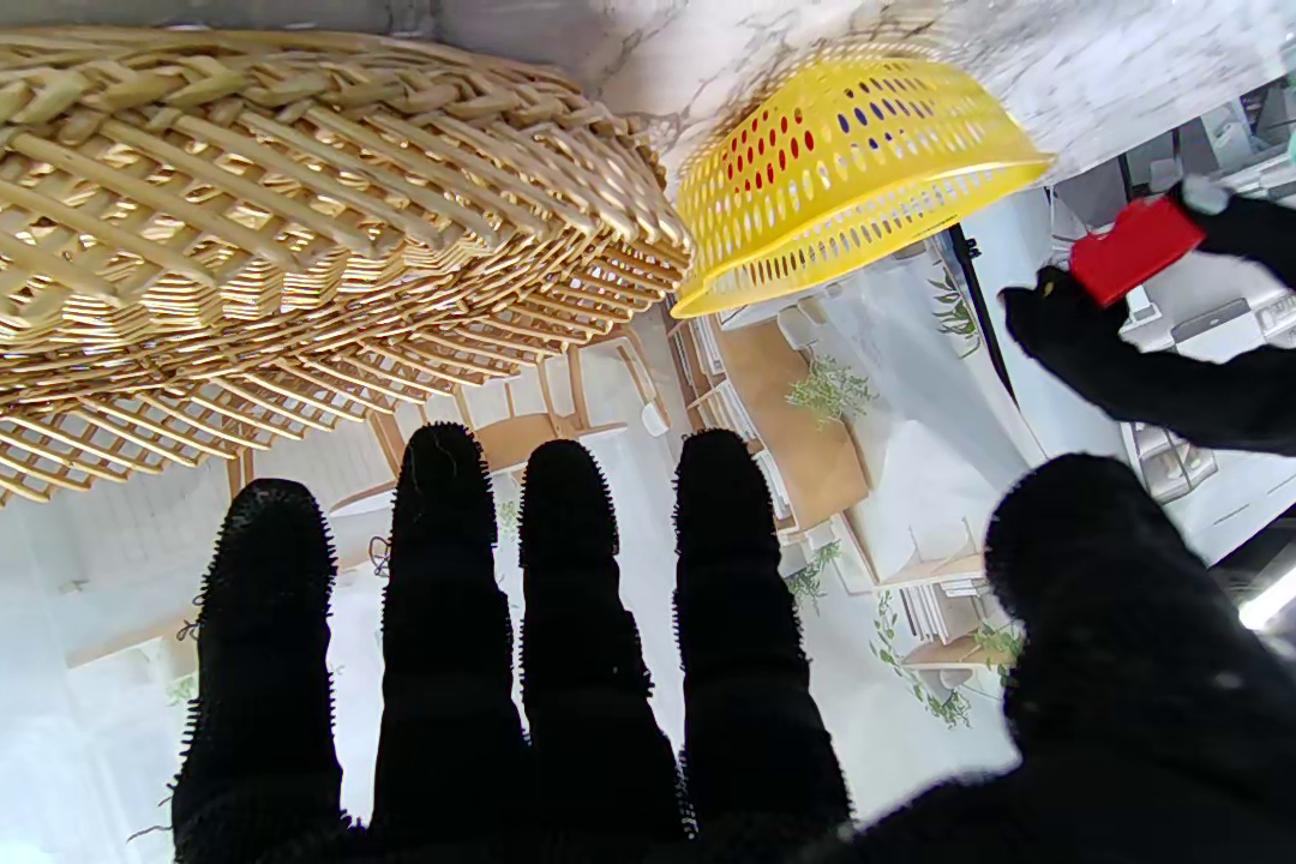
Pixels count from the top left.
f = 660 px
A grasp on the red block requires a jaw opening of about 2.4 cm.
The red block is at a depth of 23.0 cm.
